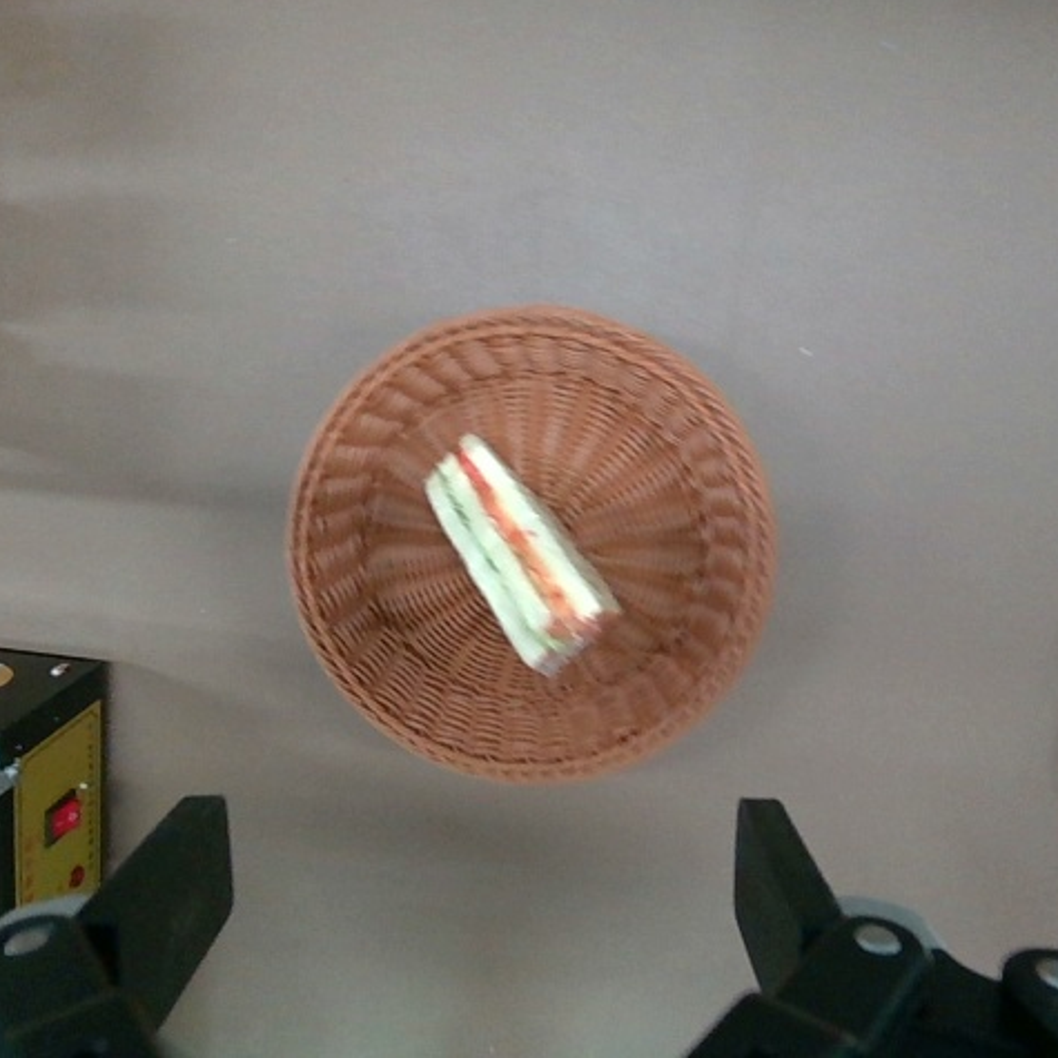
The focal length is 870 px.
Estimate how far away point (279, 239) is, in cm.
53.6
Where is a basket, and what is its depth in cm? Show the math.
Position in the image: (373, 660)
Edge pixels: (290, 544), (774, 544)
Size in pixels = 774 - 290 = 484 px
Actual size ≈ 28.9 cm
Depth = focal length * actual size / size in pixels = 870 * 28.9 / 484 = 51.9 cm
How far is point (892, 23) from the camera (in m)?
0.505
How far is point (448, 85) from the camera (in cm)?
51.6
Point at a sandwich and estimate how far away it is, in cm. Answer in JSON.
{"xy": [520, 557], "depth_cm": 47.7}
